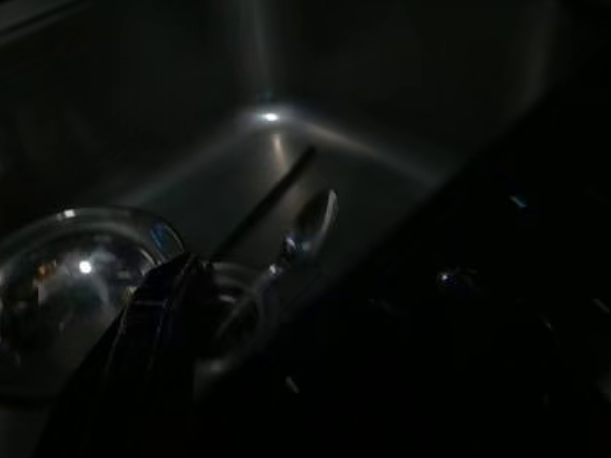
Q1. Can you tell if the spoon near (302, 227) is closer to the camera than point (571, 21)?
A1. No

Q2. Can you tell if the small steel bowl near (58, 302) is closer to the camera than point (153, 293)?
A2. No

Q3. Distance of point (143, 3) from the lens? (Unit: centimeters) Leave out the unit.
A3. 49.4

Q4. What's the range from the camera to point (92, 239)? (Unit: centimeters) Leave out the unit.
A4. 45.9

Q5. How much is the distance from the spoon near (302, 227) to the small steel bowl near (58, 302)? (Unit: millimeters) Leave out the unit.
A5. 195

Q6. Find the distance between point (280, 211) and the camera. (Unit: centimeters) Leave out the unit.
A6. 54.8

